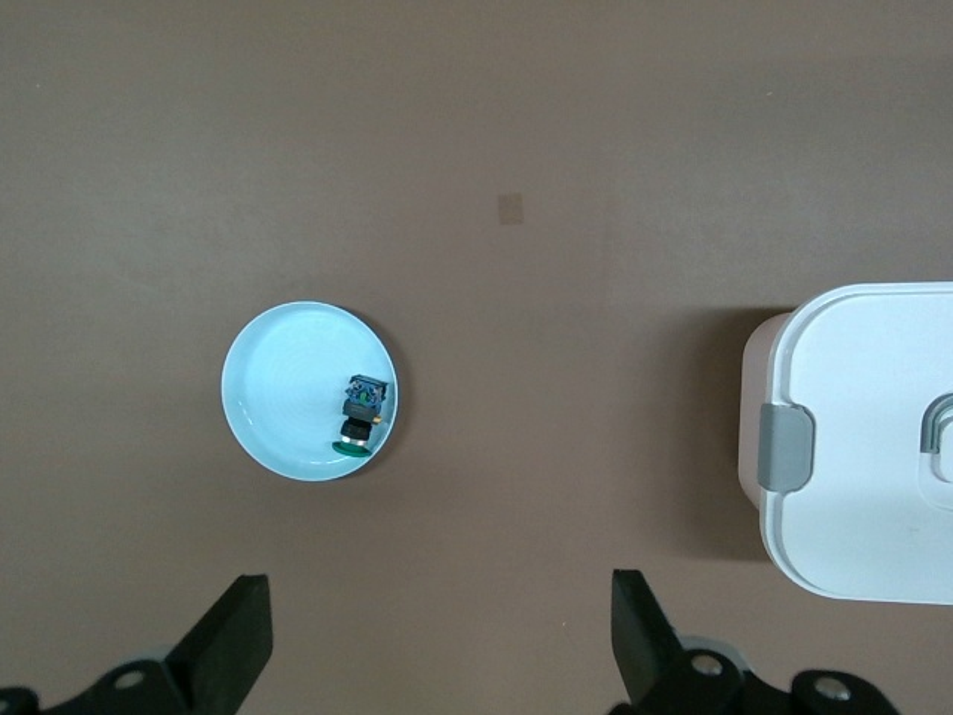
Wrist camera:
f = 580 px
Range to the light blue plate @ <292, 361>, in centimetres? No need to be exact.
about 60 centimetres
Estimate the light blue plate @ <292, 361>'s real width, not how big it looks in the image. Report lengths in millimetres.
about 183 millimetres
